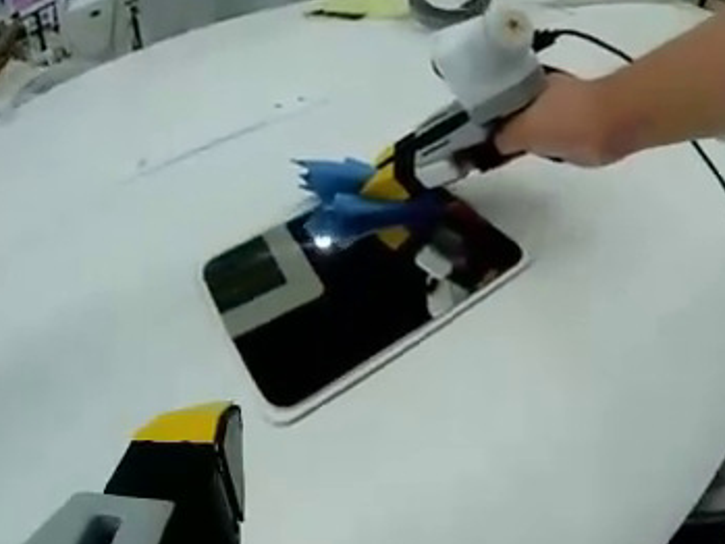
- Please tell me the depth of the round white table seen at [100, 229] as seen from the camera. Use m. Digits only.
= 0.425
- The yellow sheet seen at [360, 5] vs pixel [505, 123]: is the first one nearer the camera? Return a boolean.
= False
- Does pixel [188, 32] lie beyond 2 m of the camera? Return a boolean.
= False
